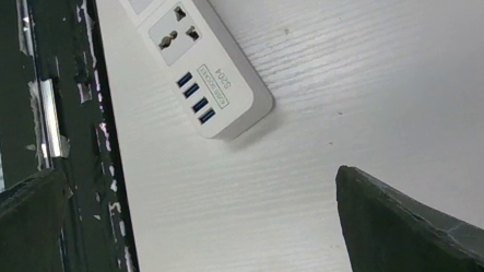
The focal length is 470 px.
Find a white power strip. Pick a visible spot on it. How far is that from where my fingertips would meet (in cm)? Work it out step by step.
Where the fingertips would meet: at (197, 176), depth ≈ 15.0 cm
White power strip: at (220, 89), depth ≈ 31.4 cm
Forward = object depth - fingertip depth = 31.4 - 15.0 = 16.4 cm
Right of the fingertips ≈ 1.3 cm
Down from the fingertips ≈ -3.9 cm
Distance = √(forward² + right² + down²) = √(16.4² + 1.3² + (-3.9)²) = 16.9 cm
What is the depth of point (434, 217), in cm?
9.9
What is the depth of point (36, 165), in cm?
40.7
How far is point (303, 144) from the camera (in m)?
0.32
